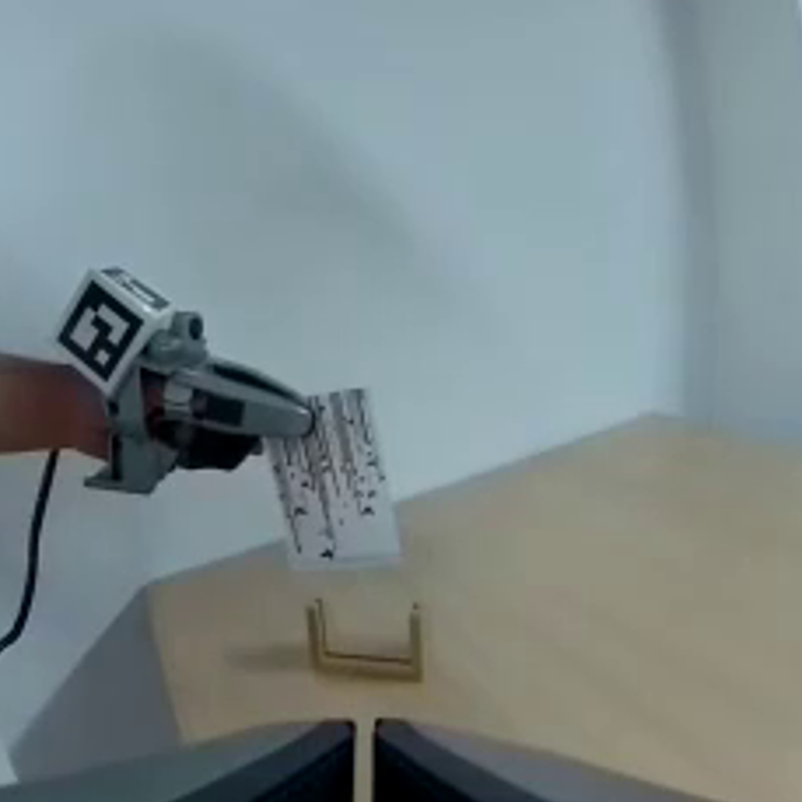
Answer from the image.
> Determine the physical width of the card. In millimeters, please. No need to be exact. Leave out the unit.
81
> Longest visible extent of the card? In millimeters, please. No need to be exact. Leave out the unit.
133
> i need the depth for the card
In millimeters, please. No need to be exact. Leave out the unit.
399
